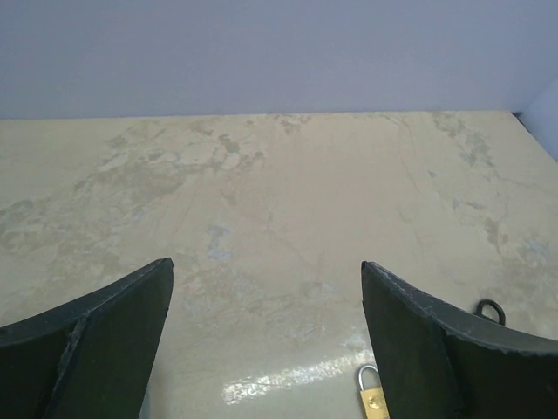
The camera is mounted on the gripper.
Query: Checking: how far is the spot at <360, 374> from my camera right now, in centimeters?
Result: 40.2 cm.
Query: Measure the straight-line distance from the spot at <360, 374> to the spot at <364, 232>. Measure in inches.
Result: 8.2 in.
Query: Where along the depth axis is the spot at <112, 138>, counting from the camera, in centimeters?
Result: 54.4 cm.
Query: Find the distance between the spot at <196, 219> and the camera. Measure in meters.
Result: 0.486 m.
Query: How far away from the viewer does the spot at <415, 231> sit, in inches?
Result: 21.6 in.
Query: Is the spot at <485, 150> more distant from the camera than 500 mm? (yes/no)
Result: Yes.
